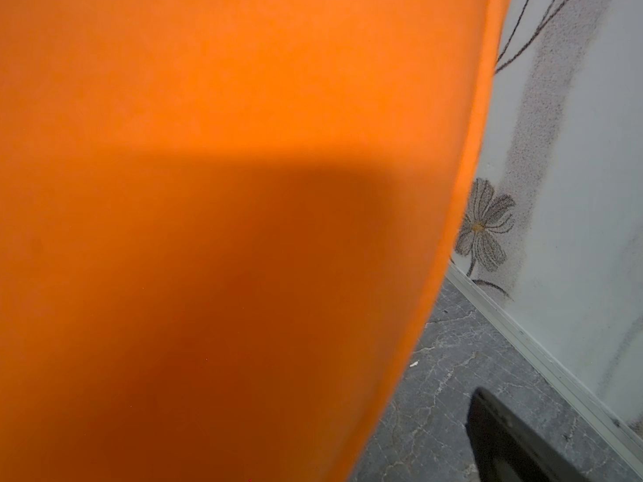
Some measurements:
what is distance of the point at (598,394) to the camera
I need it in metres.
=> 0.275
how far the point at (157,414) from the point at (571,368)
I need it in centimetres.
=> 36.6
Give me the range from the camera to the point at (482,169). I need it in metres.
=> 0.350
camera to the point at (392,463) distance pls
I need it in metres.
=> 0.188
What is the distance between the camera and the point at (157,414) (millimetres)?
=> 78
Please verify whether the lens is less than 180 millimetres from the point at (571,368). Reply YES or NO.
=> NO
